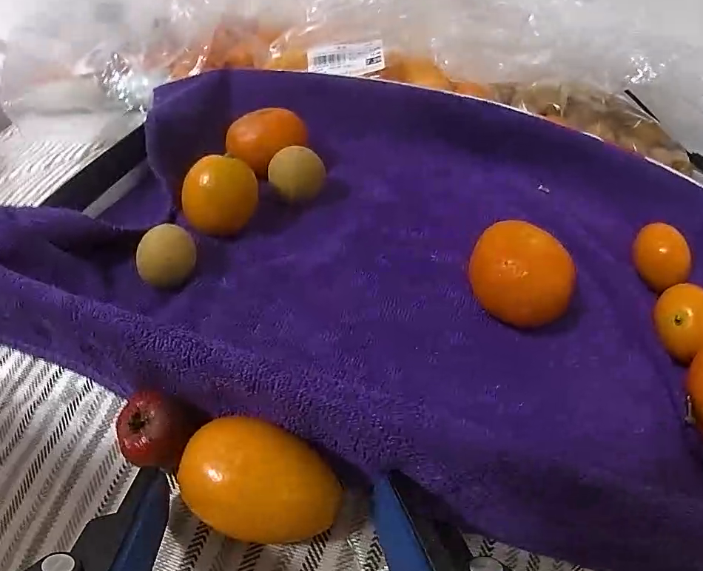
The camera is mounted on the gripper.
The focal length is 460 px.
the spot at pixel [596, 427] distance from the small red fruit at [148, 430] ... 13.9 cm
how much farther the small red fruit at [148, 430] is than the spot at pixel [411, 543] ... 2.9 cm
sensor-to-oval orange fruit at [257, 478] distance ... 9.3 cm
camera range to the purple towel at [372, 317] ... 15.8 cm
point-to-point distance the spot at pixel [267, 501]–the purple towel at [372, 317] ... 8.0 cm
depth at the spot at pixel [240, 359] ... 10.5 cm
